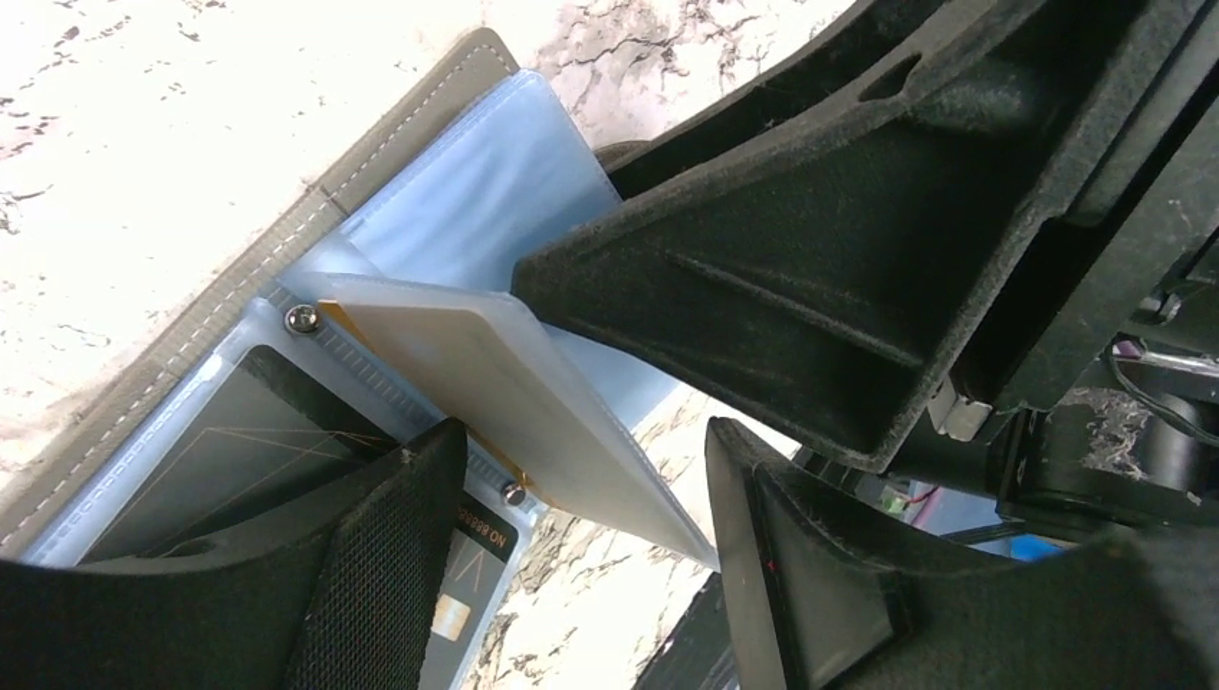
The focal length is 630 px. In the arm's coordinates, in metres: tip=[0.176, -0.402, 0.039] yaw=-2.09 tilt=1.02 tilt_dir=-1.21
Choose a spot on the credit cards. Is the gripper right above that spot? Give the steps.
Credit cards: pixel (476, 374)
Where the gripper would land: (508, 409)
Offset right in the picture ≈ -0.036 m
Offset up in the picture ≈ 0.020 m
Picture right, in the arm's axes = (cos(yaw), sin(yaw)) = (cos(-2.09), sin(-2.09)) = (-0.496, -0.868)
Picture up, in the arm's axes = (-sin(yaw), cos(yaw)) = (0.868, -0.496)
Move = offset right · picture right + offset up · picture up = -0.036 · (-0.496, -0.868) + 0.020 · (0.868, -0.496) = (0.035, 0.021) m
New position = tip + move = (0.176, -0.402) + (0.035, 0.021) = (0.211, -0.381) m
Length of the move = √(0.035² + 0.021²) = 0.041 m
Lined up (within 0.02 m)? 0.041 ≥ 0.02, so no
